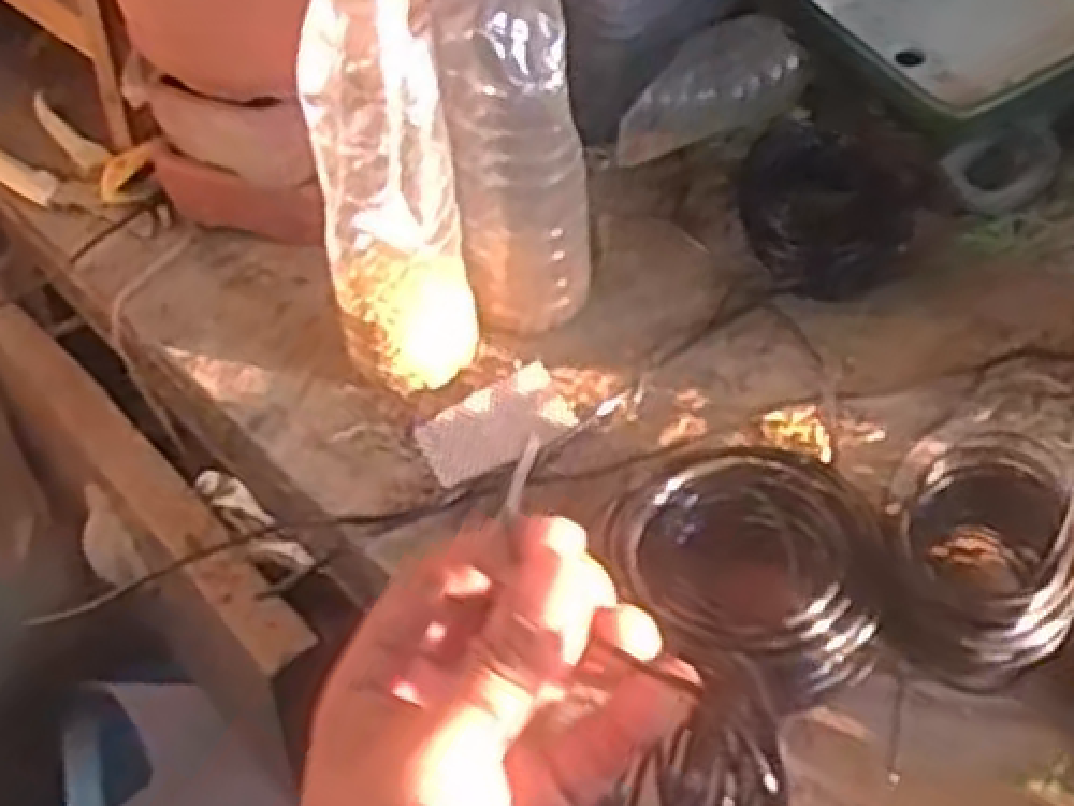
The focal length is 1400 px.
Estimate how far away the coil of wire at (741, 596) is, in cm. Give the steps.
Edge pixels: (606, 557), (880, 557)
Physical size ≈ 10.0 cm
Size in pixels = 880 - 606 = 274 px
Depth = focal length × physical size / size in pixels = 1400 × 10.0 / 274 = 51.1 cm
